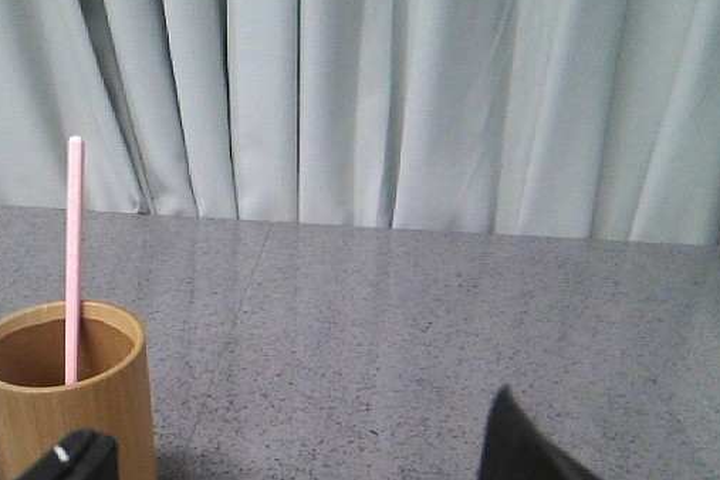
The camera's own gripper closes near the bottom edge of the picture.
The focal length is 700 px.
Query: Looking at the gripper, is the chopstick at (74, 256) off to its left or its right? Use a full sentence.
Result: In this image, the chopstick at (74, 256) sits on the gripper's left.
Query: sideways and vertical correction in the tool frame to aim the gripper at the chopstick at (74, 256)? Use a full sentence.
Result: To line the gripper up with the chopstick at (74, 256) in its own frame, it should move 11.2 cm to the left and 4.4 cm down.
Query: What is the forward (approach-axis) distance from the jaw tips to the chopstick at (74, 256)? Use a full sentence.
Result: Projected onto the approach axis, the distance from the fingertips to the chopstick at (74, 256) comes to 24.8 cm.
